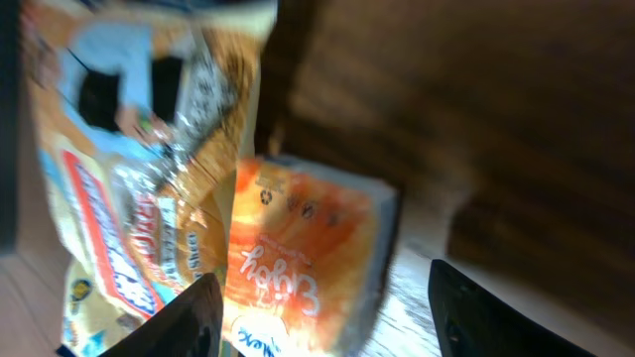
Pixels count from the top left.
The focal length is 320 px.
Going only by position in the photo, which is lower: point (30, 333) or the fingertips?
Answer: point (30, 333)
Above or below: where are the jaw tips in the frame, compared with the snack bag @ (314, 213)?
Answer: below
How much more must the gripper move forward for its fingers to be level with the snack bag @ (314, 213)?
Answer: roughly 0.4 inches
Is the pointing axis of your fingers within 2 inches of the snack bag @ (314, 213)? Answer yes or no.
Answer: yes
